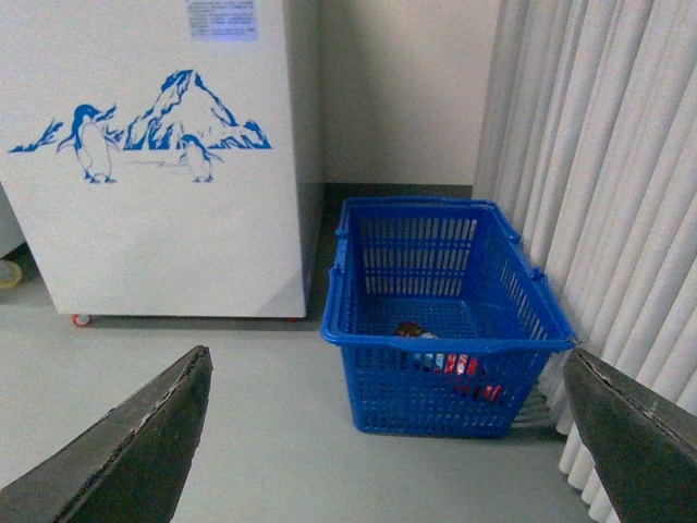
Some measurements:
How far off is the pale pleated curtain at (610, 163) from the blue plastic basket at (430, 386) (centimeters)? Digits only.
39.2
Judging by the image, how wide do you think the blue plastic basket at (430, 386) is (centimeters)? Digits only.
33.7
